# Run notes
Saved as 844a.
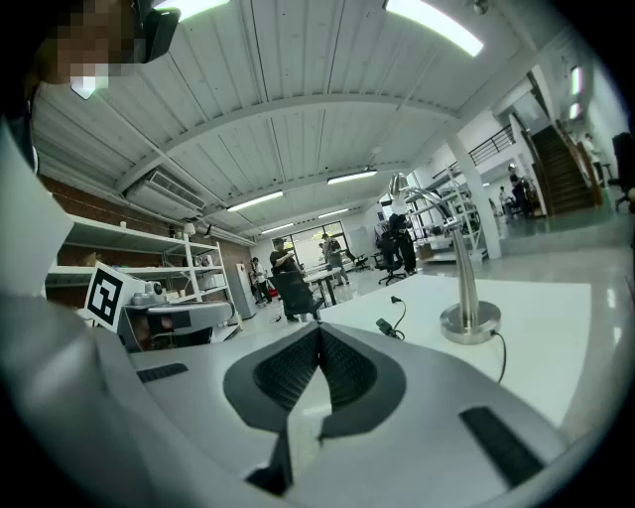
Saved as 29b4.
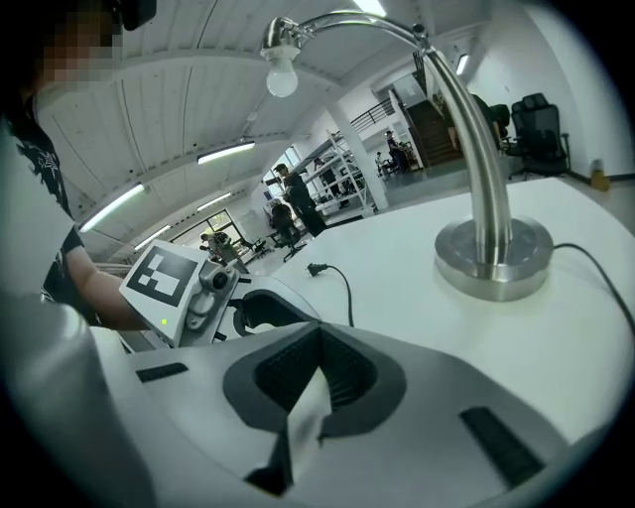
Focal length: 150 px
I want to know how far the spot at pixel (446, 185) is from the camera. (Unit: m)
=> 2.08
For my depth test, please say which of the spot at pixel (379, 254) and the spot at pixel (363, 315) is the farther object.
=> spot at pixel (379, 254)
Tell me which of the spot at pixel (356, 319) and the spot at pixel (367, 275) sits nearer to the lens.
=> spot at pixel (356, 319)
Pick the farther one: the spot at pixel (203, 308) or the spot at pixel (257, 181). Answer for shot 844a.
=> spot at pixel (257, 181)
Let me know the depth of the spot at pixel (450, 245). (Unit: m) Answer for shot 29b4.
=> 0.15
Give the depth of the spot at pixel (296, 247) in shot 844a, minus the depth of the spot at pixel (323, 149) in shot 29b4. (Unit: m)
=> 1.53
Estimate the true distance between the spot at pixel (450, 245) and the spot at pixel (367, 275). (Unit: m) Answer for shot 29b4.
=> 0.13
